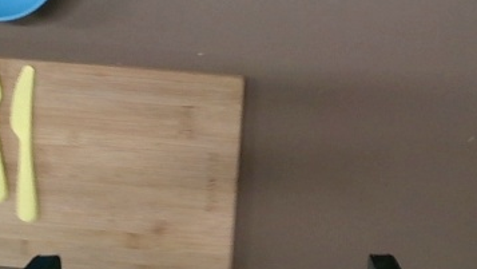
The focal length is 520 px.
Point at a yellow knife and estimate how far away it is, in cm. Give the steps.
Position in the image: (23, 94)
Endpoints: (21, 69), (26, 221)
Apparent span = sqrt((26 - 21)^2 + (221 - 69)^2) = 152 px
Actual span: about 17.2 cm
Distance from the camera = focal length * actual span / apparent span = 520 * 17.2 / 152 = 58.8 cm
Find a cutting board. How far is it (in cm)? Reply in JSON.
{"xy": [135, 145], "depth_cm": 56.2}
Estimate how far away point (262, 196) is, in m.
0.58
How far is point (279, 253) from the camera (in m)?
0.59
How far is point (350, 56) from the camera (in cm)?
55.6
